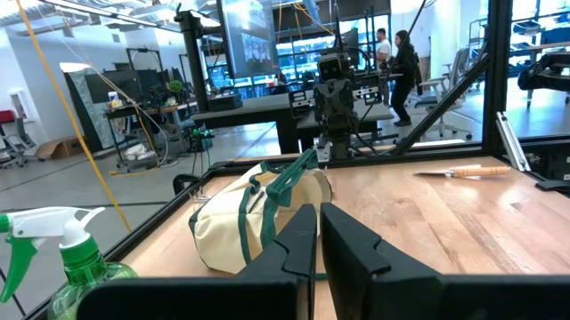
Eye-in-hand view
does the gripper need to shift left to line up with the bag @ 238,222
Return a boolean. true
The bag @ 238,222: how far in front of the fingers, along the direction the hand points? approx. 19.6 centimetres
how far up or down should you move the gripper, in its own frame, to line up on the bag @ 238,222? down 12.6 centimetres
